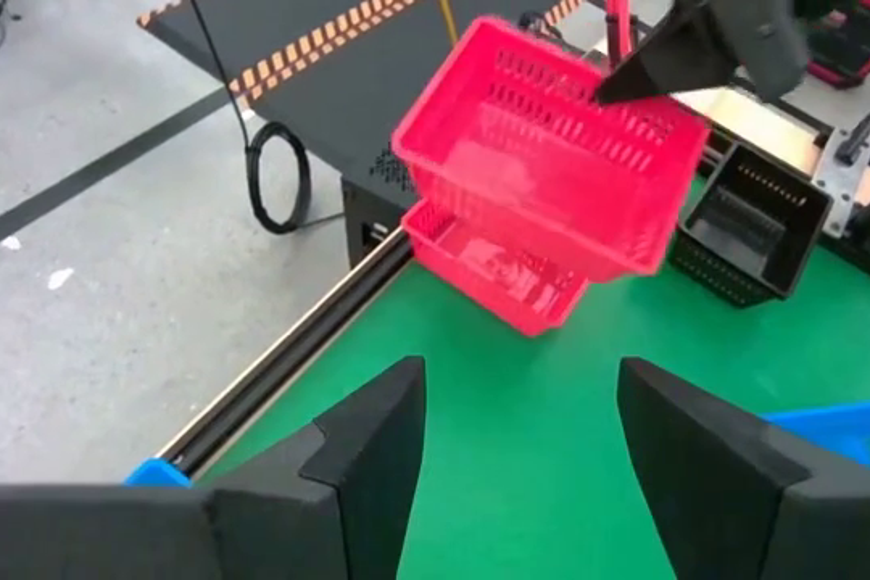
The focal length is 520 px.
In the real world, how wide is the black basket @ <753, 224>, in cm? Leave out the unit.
11.6

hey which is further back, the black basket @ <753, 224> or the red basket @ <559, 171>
black basket

